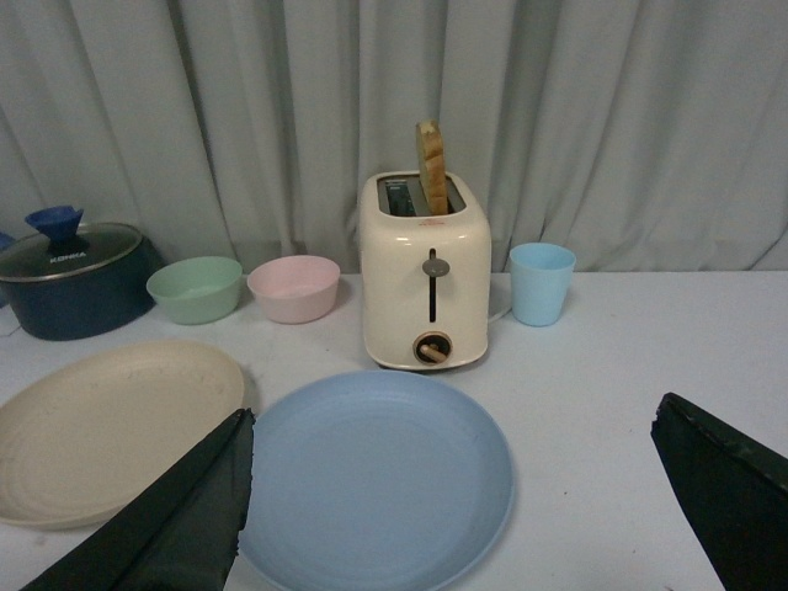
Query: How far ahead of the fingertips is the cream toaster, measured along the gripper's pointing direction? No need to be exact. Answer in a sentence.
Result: In the pointing direction, the distance still to close between the jaws and the cream toaster is 33 cm.
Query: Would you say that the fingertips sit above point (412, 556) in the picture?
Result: Yes.
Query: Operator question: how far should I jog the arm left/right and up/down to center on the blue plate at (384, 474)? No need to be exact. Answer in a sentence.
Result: The in-plane displacement between the gripper axis and the blue plate at (384, 474) amounts to 2 cm to the left and 25 cm down.
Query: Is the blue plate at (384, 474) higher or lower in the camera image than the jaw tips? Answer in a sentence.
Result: In the camera image, the blue plate at (384, 474) appears lower than the jaw tips.
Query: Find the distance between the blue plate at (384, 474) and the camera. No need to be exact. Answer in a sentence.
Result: The camera is separated from the blue plate at (384, 474) by 40 cm.
